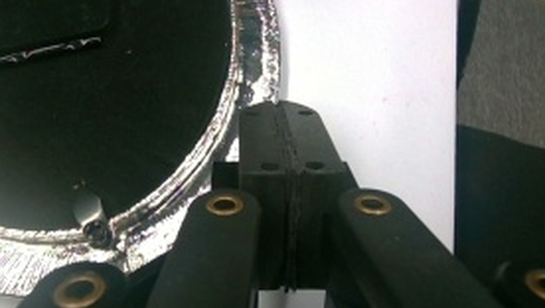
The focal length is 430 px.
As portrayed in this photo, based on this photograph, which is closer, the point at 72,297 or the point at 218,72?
the point at 72,297

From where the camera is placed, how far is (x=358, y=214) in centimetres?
7.3

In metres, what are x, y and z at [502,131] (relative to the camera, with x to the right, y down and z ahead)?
(0.432, -0.043, 0.832)

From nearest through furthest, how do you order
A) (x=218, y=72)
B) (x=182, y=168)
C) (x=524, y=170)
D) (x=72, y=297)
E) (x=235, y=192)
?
(x=72, y=297)
(x=235, y=192)
(x=182, y=168)
(x=218, y=72)
(x=524, y=170)

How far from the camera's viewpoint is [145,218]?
96 millimetres

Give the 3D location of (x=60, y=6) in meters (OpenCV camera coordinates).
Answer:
(-0.063, -0.043, 0.123)

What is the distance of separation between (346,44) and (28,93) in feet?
0.298

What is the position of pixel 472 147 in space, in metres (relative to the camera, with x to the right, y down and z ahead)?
(0.119, -0.004, 0.262)

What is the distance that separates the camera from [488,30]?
3.026 ft

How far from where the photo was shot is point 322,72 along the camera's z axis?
12.8 centimetres

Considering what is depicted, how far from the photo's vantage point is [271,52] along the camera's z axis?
0.418 feet

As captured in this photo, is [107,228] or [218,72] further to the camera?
[218,72]

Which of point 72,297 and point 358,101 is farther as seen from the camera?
point 358,101

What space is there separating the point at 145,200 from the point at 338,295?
1.88 inches

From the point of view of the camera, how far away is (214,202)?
77 millimetres

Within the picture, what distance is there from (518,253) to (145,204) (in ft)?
0.644

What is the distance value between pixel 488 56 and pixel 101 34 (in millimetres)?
930

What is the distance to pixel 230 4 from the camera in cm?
13.2

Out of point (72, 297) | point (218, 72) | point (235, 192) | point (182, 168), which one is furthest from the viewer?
point (218, 72)

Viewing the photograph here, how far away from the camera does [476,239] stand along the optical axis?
0.224 meters

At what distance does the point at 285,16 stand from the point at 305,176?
0.071 m

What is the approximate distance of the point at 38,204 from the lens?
0.098 metres
